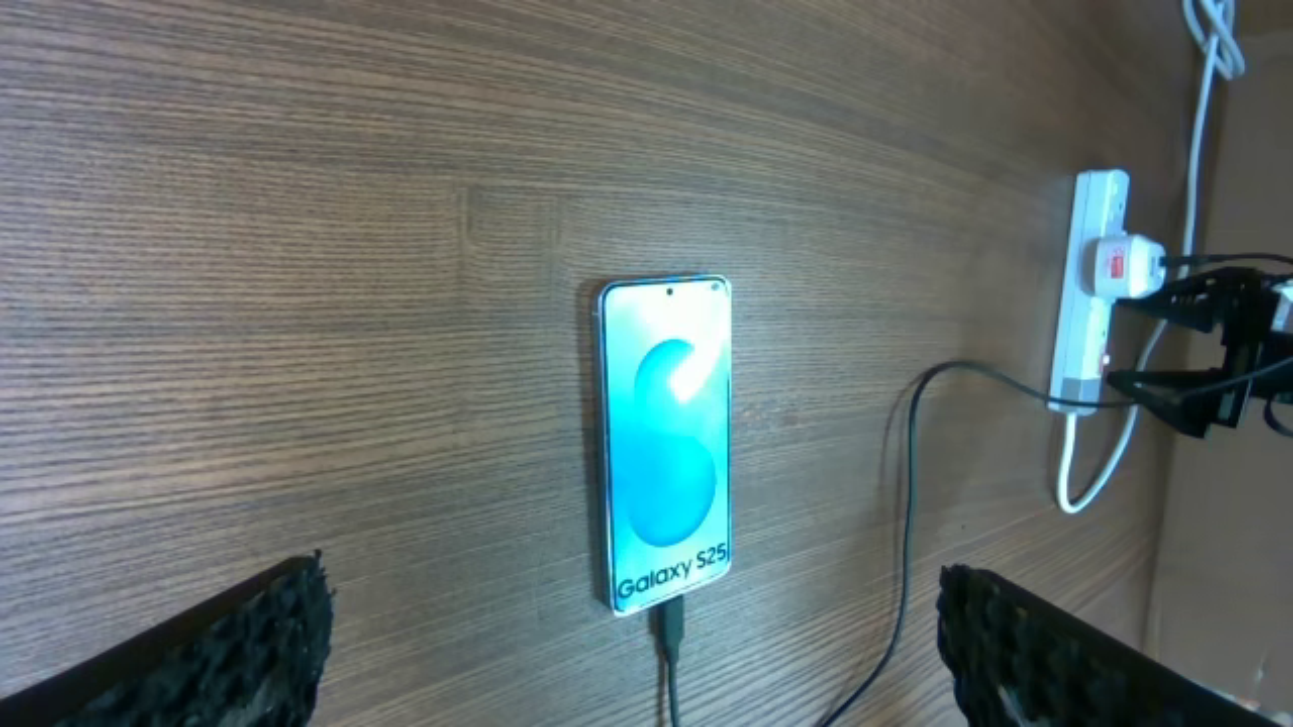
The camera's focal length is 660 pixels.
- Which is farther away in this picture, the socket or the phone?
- the socket
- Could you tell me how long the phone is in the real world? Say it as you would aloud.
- fourteen centimetres
